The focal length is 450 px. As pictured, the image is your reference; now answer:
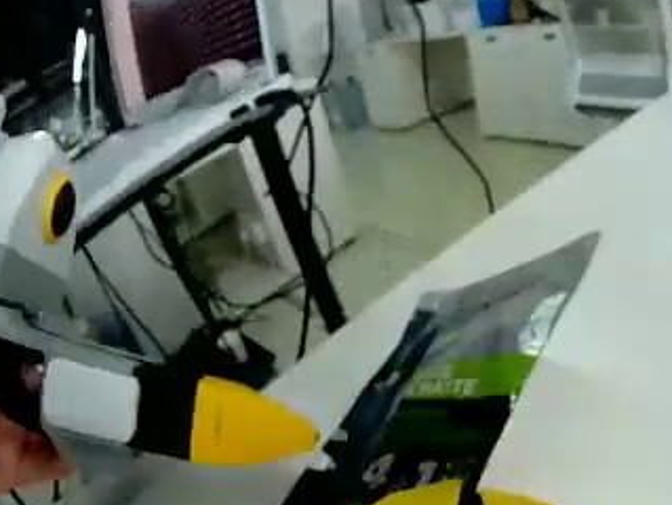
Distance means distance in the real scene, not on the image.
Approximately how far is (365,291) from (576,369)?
1.530 meters

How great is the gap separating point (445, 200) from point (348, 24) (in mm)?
2168

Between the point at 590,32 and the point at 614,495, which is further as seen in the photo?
the point at 590,32

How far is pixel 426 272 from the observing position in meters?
0.294

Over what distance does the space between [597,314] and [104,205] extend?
296 mm

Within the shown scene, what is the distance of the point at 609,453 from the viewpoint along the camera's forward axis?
13.7cm

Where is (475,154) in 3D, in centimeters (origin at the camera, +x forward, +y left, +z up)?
(262.0, -83.6, 61.7)

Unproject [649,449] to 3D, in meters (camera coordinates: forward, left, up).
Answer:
(0.129, -0.118, -0.078)

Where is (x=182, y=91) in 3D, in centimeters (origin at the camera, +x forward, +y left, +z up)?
(40.6, 16.1, 15.6)

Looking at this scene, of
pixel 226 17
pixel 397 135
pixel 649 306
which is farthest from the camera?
pixel 397 135

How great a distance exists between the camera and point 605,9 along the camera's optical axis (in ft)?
4.205

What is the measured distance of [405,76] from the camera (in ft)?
10.490

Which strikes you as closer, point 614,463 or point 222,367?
point 614,463

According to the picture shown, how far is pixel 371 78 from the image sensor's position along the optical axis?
330.8 cm

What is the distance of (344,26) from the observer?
3443mm

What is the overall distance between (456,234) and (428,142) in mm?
1394

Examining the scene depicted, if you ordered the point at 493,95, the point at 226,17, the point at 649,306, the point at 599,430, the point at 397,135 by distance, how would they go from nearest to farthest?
the point at 599,430 < the point at 649,306 < the point at 226,17 < the point at 493,95 < the point at 397,135

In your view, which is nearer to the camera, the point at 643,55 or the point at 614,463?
the point at 614,463

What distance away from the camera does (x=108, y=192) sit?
0.259 meters

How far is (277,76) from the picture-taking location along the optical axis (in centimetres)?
33.3

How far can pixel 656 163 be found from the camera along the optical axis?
33.1 cm

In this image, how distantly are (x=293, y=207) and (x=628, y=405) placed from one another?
0.473 meters

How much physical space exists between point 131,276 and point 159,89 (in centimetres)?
102.7
